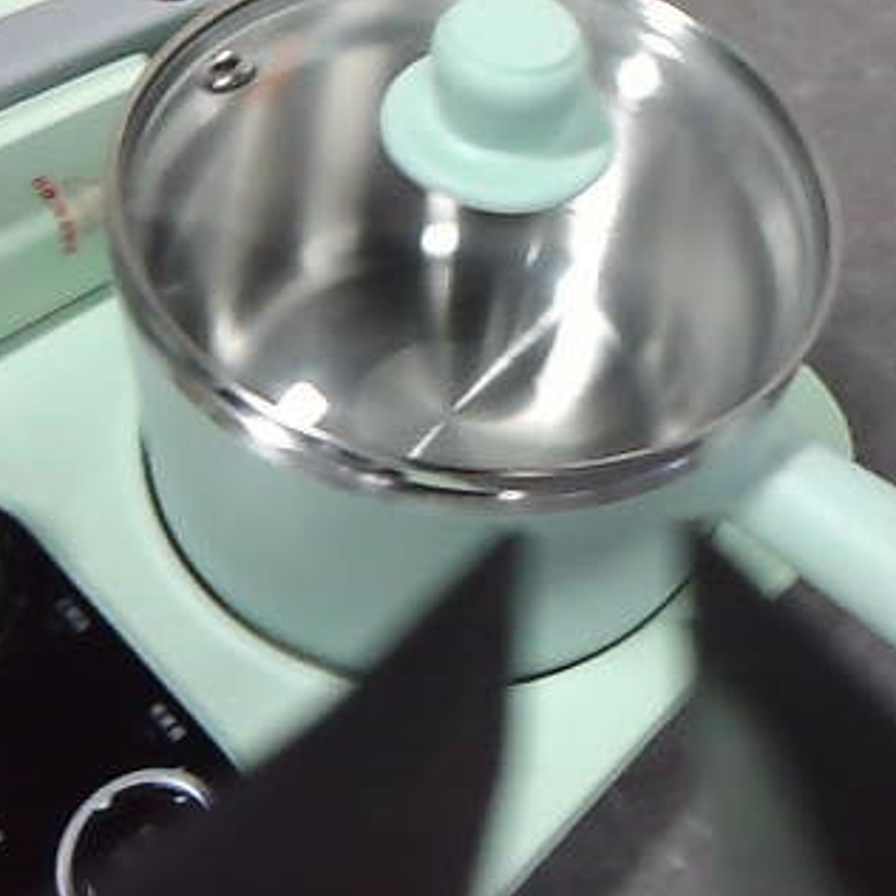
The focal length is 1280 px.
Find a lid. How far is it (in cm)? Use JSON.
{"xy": [466, 225], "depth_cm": 25.9}
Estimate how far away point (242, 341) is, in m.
0.261
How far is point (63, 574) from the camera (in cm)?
29.7
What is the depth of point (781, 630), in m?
0.097
